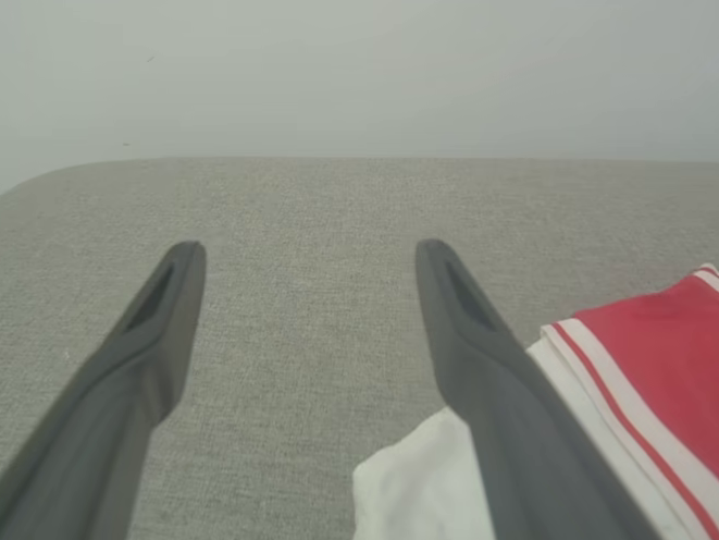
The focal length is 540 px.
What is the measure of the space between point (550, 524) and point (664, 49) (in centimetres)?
62.8

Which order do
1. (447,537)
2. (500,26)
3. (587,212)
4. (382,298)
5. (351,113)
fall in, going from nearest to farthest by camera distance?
(447,537) < (382,298) < (587,212) < (500,26) < (351,113)

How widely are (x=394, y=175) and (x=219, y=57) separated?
312 mm

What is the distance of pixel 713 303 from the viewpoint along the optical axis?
0.262m

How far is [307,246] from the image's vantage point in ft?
1.083

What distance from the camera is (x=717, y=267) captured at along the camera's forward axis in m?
0.302

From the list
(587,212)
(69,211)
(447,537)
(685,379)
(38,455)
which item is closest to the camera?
(38,455)

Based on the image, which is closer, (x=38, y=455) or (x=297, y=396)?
(x=38, y=455)

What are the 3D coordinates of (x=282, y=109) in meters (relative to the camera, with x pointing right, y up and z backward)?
(-0.094, 0.195, -0.625)

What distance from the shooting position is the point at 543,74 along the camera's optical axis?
0.575 meters

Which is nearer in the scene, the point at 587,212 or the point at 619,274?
the point at 619,274

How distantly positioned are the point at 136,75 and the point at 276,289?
0.462m

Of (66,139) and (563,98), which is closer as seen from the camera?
(563,98)

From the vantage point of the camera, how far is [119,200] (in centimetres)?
40.4

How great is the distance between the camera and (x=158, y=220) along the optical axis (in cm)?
37.0

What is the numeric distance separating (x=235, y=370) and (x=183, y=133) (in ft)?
1.618

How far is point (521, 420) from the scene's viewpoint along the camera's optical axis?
7.2 centimetres

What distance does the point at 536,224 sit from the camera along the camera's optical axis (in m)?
0.344

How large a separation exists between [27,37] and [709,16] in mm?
765

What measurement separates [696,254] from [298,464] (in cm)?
25.3

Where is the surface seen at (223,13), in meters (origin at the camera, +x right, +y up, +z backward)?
(-0.153, 0.288, -0.564)

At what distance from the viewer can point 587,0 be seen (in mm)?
527

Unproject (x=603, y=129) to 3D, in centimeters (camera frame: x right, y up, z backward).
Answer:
(27.7, 16.1, -60.7)
